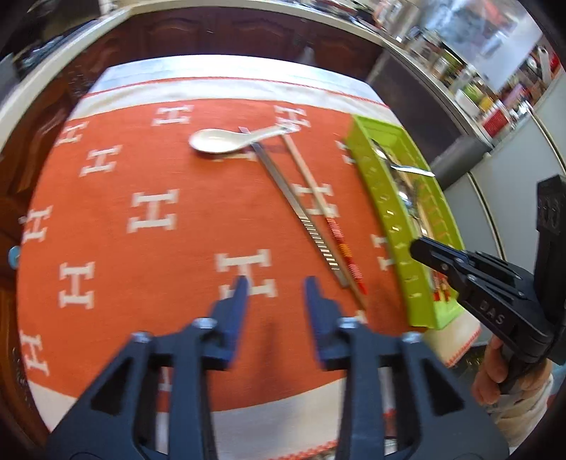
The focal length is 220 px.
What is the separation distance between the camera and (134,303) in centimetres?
14.9

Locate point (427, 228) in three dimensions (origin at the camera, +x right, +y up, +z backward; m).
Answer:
(0.223, -0.009, -0.268)

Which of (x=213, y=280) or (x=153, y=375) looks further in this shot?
(x=213, y=280)

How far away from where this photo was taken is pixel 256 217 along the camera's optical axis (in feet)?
0.707

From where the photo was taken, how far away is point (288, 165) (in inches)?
10.08

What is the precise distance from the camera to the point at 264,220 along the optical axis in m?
0.216

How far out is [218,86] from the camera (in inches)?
11.75

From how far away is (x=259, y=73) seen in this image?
35.2cm

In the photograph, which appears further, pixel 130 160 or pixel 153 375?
pixel 130 160

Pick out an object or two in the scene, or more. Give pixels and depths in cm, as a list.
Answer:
- white spoon (211,141): 23.2 cm
- red-tipped chopstick (336,231): 22.7 cm
- metal chopstick (301,218): 22.4 cm
- cloth (159,177): 20.6 cm

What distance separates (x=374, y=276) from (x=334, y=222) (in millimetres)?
77

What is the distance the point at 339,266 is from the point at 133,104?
365 mm

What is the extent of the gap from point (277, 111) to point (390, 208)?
0.213 meters

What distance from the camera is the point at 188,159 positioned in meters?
0.224

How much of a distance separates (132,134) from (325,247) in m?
0.275

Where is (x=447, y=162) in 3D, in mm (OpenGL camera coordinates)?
(588, 204, -561)

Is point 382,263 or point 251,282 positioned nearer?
point 251,282

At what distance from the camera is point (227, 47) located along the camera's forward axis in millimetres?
653
